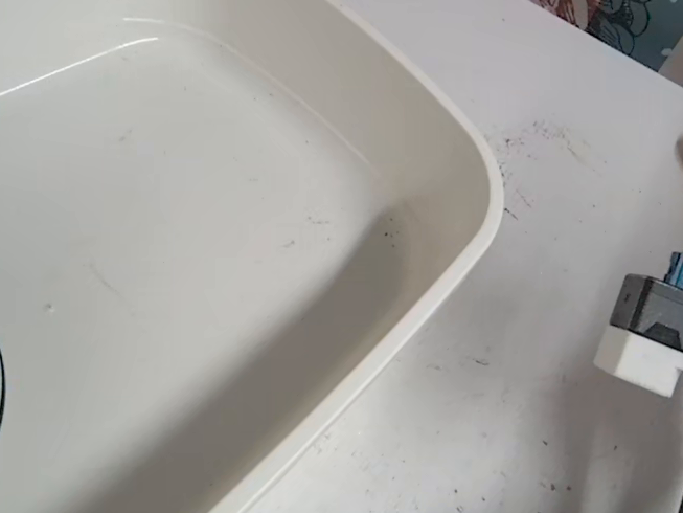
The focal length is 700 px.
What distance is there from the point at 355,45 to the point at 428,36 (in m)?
0.178

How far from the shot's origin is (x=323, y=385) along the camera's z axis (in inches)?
15.78

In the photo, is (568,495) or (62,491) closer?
(62,491)

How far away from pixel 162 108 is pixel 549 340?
30.0 cm

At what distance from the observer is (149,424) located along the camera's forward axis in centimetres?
37.3

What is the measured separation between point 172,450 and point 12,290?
12.5 cm

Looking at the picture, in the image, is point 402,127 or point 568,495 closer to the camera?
point 568,495

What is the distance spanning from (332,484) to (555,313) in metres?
0.193

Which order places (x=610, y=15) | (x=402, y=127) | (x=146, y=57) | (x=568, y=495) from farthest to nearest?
(x=610, y=15) > (x=146, y=57) > (x=402, y=127) > (x=568, y=495)

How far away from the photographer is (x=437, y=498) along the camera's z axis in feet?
1.262

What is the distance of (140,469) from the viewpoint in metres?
0.359

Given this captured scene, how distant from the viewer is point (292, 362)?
41.0 cm

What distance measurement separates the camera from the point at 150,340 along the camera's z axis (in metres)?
0.399

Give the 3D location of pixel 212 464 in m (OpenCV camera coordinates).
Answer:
(-0.066, 0.101, 0.368)

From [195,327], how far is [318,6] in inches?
8.19

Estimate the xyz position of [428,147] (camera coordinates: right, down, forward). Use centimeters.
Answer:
(5.5, -6.4, 44.5)

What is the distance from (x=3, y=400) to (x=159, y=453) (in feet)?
0.255

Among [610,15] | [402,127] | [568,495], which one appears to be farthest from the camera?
[610,15]

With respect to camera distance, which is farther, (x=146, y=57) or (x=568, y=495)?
(x=146, y=57)

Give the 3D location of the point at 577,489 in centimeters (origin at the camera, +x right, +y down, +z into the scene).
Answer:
(13.8, 12.6, 40.4)

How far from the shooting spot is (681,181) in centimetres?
57.6

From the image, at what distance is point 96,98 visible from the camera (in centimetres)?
48.4

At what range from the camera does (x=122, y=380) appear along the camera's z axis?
38.4 cm
